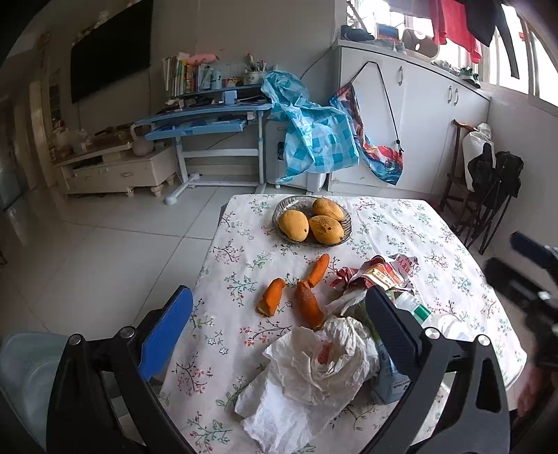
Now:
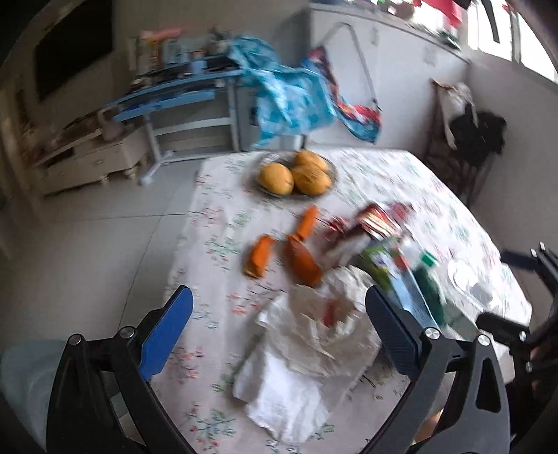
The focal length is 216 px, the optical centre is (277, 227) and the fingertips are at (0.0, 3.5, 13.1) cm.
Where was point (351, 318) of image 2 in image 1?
[342, 360]
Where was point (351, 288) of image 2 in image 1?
[345, 336]
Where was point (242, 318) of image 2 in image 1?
[250, 348]
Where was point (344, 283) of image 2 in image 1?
[339, 331]
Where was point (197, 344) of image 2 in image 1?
[209, 365]
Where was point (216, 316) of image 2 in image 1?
[227, 343]
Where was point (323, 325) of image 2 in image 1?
[317, 363]
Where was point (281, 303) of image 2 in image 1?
[285, 340]
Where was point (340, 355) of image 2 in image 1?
[329, 388]
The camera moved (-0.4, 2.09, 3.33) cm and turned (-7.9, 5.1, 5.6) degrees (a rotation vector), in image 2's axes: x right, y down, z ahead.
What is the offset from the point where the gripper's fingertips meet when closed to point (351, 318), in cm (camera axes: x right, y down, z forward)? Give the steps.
In image 1: (342, 360)
Lens distortion: too large to triangulate
Depth ≈ 14.7 cm
Right of the camera ≈ 5.6 cm
Down from the camera ≈ 7.0 cm
From the fingertips = (right, down, depth) - fingertips = (5.6, 7.0, 14.7) - (0.0, 3.5, 13.1) = (5.6, 3.5, 1.6) cm
Is that point where the fingertips would close? no
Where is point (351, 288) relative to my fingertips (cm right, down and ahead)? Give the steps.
In image 1: (345, 336)
Lens distortion: too large to triangulate
Depth ≈ 15.6 cm
Right of the camera ≈ 5.8 cm
Down from the camera ≈ 4.8 cm
From the fingertips = (right, down, depth) - fingertips = (5.8, 4.8, 15.6) - (0.0, 3.5, 13.1) = (5.8, 1.3, 2.5) cm
Is that point where the fingertips would close? no
